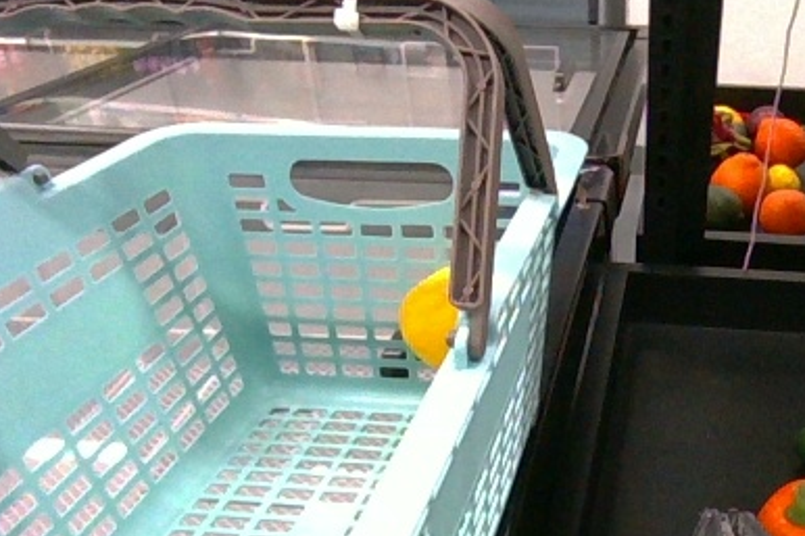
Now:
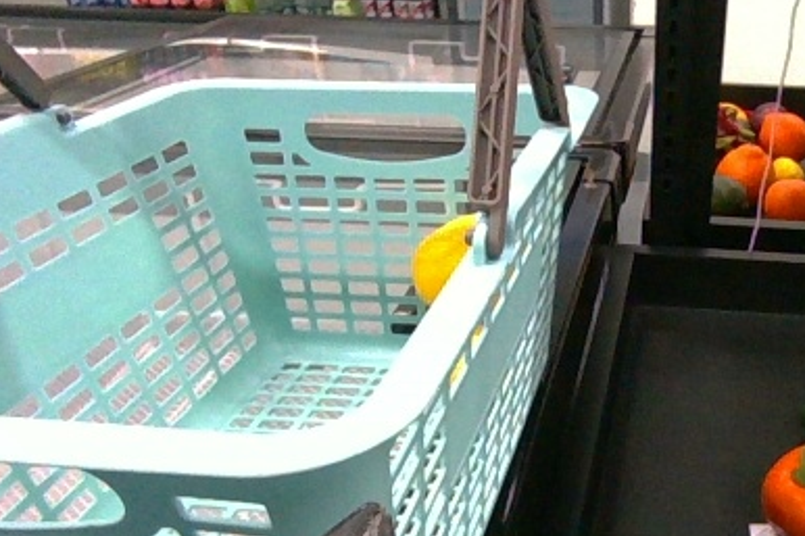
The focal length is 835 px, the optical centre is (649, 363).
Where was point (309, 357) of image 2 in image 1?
[297, 401]
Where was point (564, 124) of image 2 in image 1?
[550, 191]
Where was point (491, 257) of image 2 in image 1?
[473, 360]
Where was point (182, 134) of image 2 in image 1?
[164, 183]
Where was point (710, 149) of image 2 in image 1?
[704, 162]
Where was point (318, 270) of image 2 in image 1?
[305, 314]
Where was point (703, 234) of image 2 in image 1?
[698, 251]
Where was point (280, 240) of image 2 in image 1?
[266, 285]
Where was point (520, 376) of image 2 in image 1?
[509, 435]
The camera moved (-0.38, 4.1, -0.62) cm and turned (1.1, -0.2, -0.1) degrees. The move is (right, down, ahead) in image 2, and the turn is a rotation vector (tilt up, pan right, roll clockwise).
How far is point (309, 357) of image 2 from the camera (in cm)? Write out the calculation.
Same point in image 1: (297, 401)
Lens distortion: small
Without the rotation = (297, 401) rotated by (-1.1, 0.2, 0.1) degrees = (300, 416)
Shift in y = 416 - 357 = 59 px
Pixels from centre = 416 - 363 = 53 px
Depth = (focal length * move down - pixels from centre * move ahead) / shift = (835 * 4.1 - 53 * (-0.62)) / 59 = (3423.5 - (-32.86)) / 59 = 3456.36 / 59 = 58.6 cm
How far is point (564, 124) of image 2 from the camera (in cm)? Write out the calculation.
Same point in image 1: (550, 191)
Lens distortion: small
Without the rotation = (550, 191) rotated by (-1.1, 0.2, 0.1) degrees = (554, 208)
Shift in y = 208 - 124 = 84 px
Pixels from centre = 208 - 363 = -155 px
Depth = (focal length * move down - pixels from centre * move ahead) / shift = (835 * 4.1 - (-155) * (-0.62)) / 84 = (3423.5 - 96.1) / 84 = 3327.4 / 84 = 39.6 cm
